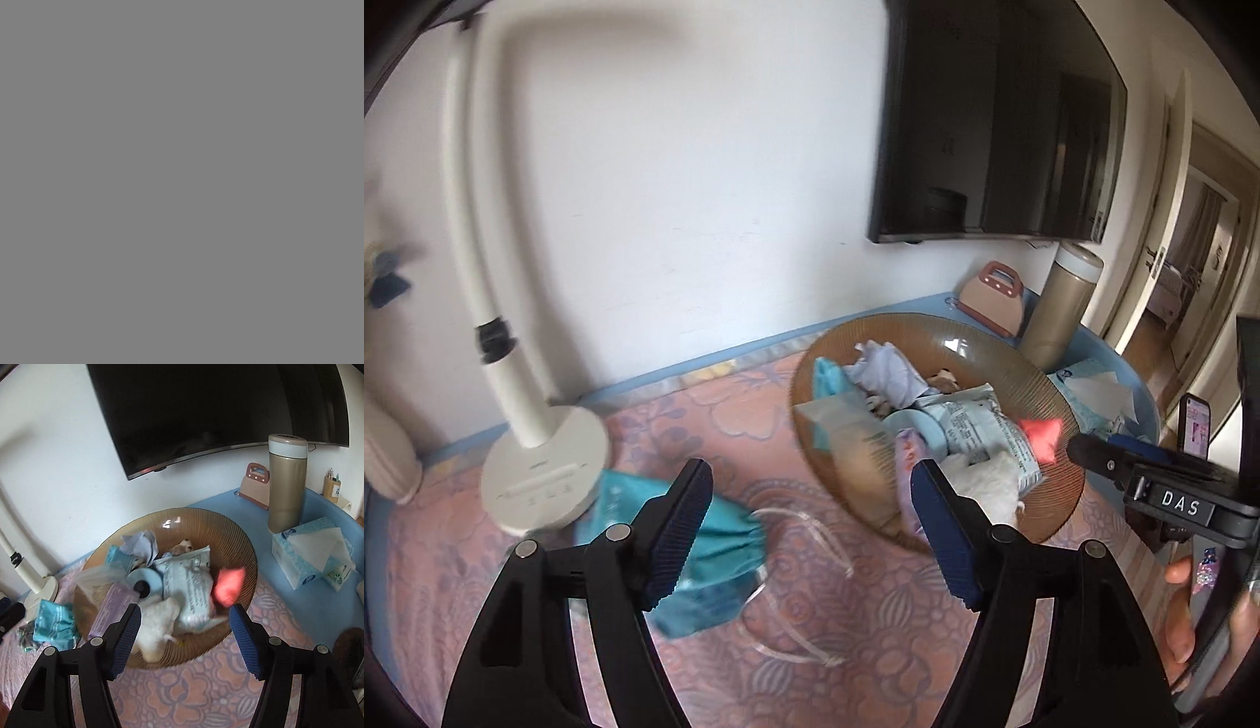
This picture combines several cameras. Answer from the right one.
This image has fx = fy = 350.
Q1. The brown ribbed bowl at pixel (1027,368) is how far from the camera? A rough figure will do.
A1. I'd say 31 cm.

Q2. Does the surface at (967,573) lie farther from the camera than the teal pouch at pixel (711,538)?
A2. No.

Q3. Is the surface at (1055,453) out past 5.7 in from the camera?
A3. Yes.

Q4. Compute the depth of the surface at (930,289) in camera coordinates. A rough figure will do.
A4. Maybe 57 cm.

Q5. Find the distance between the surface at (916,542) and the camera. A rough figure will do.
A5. Roughly 18 cm from the viewpoint.

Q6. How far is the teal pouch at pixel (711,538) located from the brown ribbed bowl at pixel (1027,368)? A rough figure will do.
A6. Roughly 34 cm.

